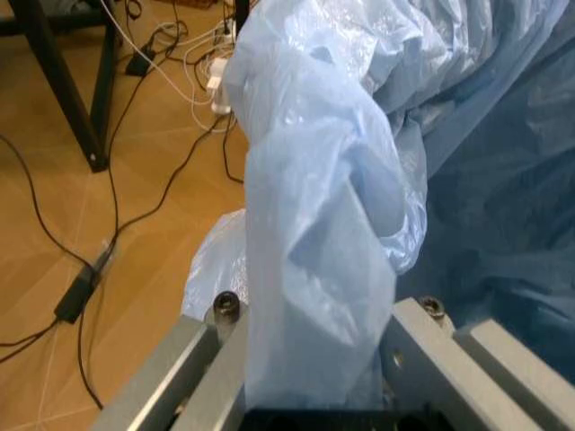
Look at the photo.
depth margin the point at 177,127 over the point at 198,227: 24 cm.
depth margin the point at 209,109 over the point at 51,55: 46 cm.
measured depth of the point at 149,261: 93 cm.
the point at 87,266 camera depth: 88 cm.
viewer distance to the point at 186,232: 99 cm.
the point at 51,55 / the point at 87,266 distance: 47 cm.
3D distance between the point at 209,109 and the point at 177,127: 15 cm.
